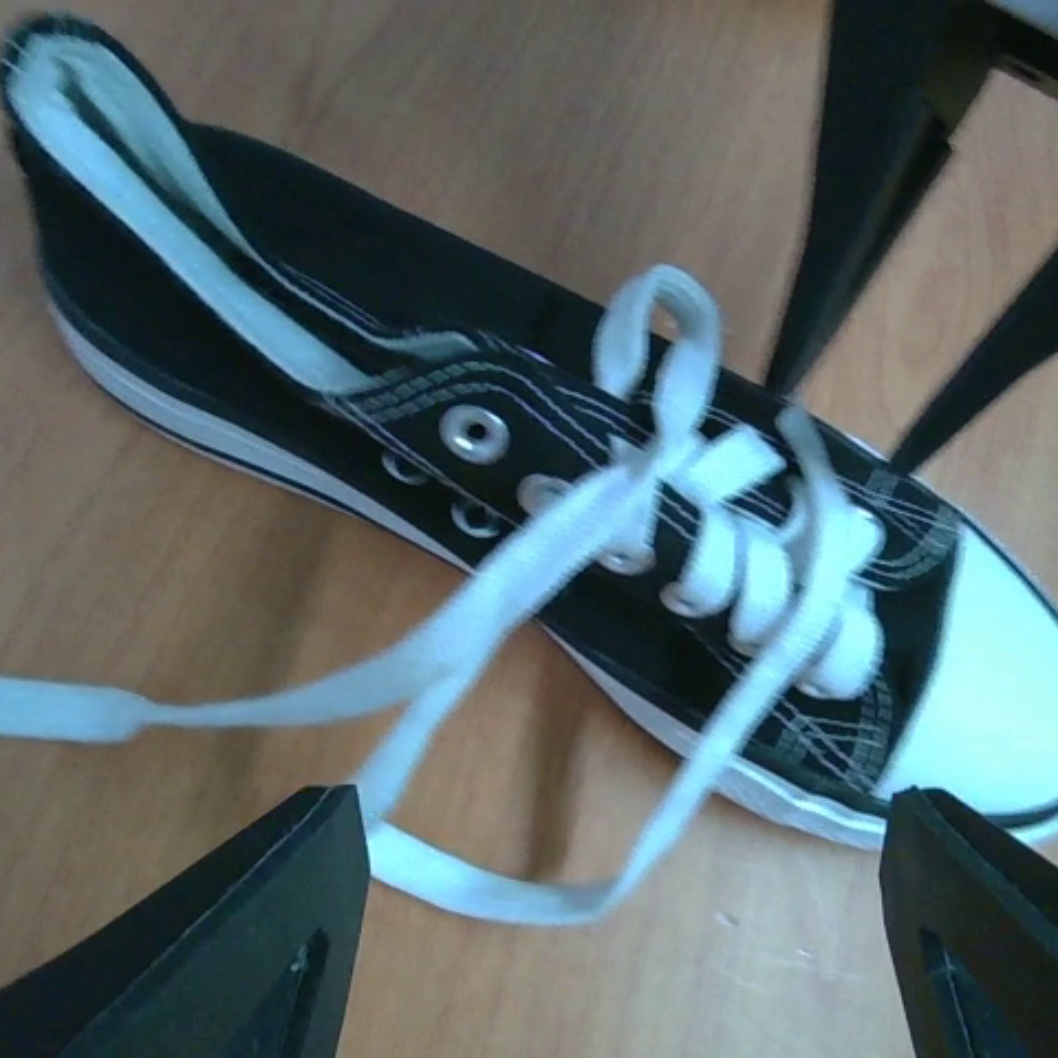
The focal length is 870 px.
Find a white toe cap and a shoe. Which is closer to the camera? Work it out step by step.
White toe cap: pixel (1003, 732), depth ≈ 17.8 cm
Shoe: pixel (776, 600), depth ≈ 15.7 cm
Compare the depths: 15.7 < 17.8
Answer: shoe
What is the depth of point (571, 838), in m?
0.188
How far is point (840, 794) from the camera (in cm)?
17.3
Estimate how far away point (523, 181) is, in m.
0.235
